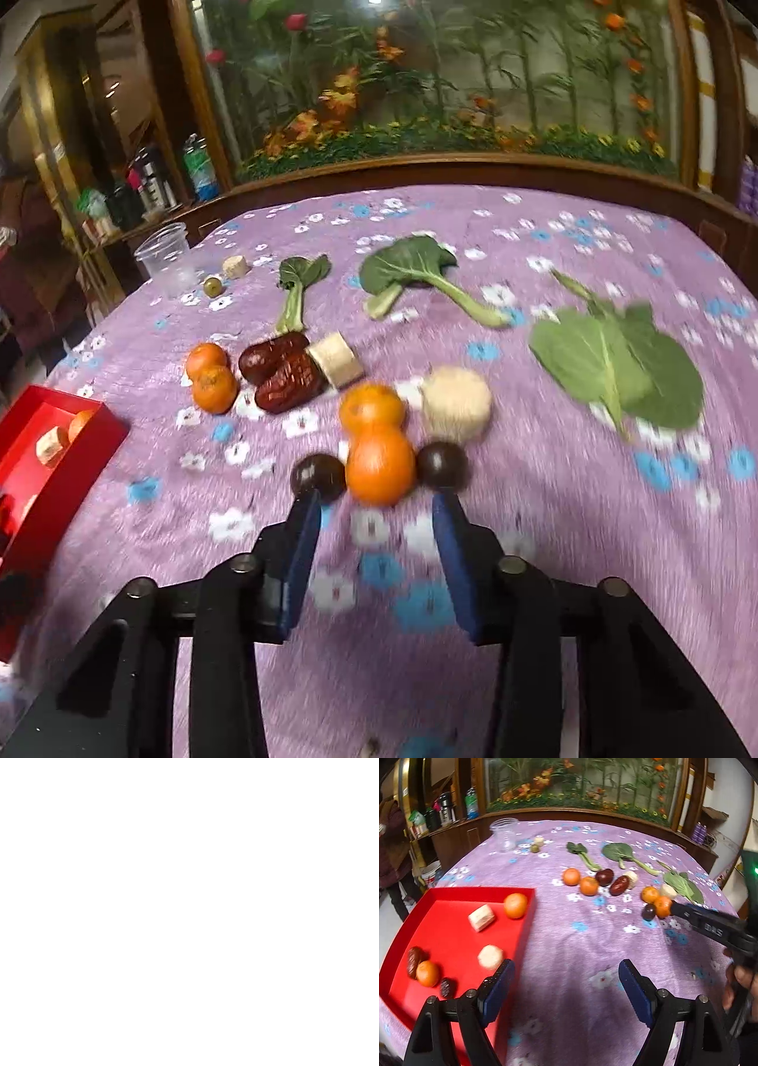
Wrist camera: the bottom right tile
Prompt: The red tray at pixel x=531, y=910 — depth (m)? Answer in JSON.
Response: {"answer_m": 0.205}

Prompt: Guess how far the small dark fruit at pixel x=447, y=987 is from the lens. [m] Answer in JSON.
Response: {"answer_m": 0.121}

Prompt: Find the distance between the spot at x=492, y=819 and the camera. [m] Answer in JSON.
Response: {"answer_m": 1.090}

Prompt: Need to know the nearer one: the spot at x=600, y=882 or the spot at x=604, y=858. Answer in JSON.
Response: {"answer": "spot at x=600, y=882"}

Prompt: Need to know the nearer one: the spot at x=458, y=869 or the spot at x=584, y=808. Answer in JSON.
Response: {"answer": "spot at x=458, y=869"}

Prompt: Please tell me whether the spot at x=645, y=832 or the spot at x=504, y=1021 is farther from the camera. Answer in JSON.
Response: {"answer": "spot at x=645, y=832"}

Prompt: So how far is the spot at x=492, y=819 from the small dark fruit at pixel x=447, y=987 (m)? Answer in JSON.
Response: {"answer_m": 1.442}

